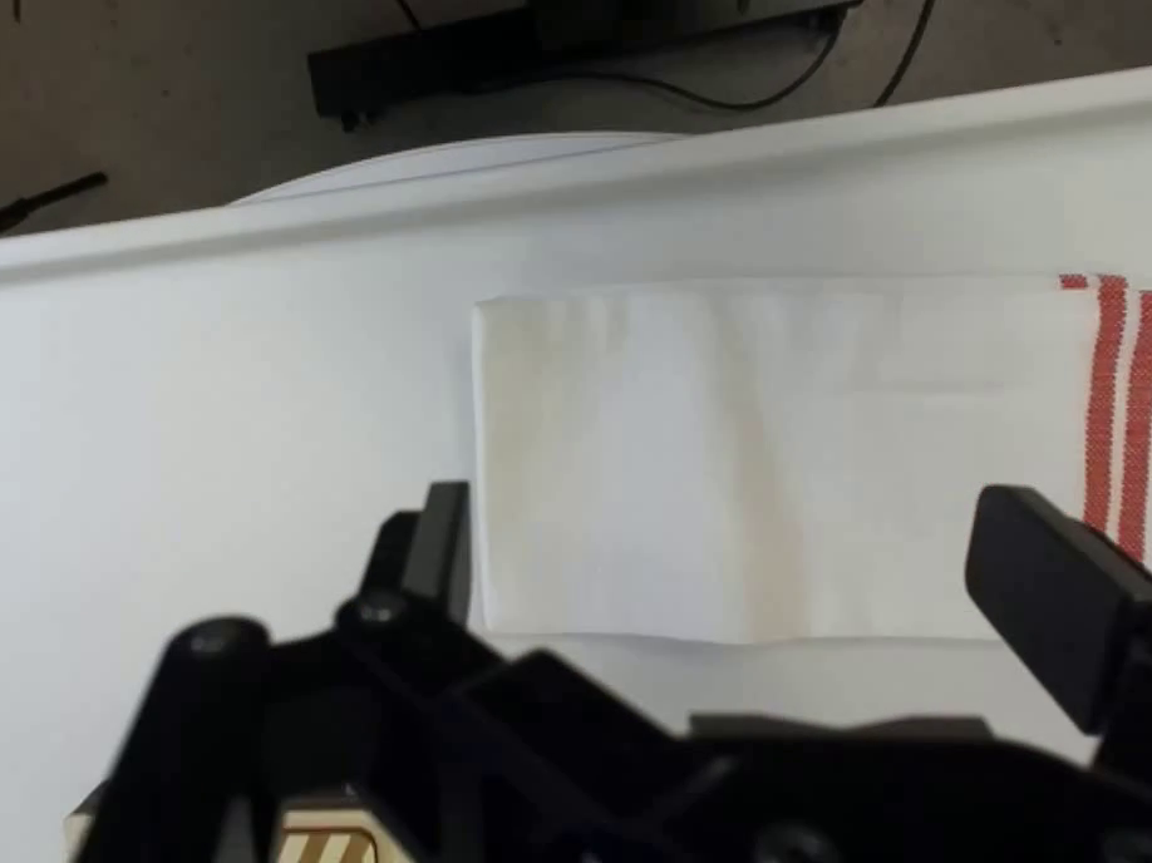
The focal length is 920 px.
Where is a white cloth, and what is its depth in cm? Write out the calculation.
Location: (751, 432)
Edges: (909, 279), (909, 636)
Size in the image = 636 - 279 = 357 px
Physical size ~ 15.2 cm
Depth = focal length * physical size / size in the image = 920 * 15.2 / 357 = 39.2 cm
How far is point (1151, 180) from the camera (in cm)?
36.1
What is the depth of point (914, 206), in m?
0.369
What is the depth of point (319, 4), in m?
1.129
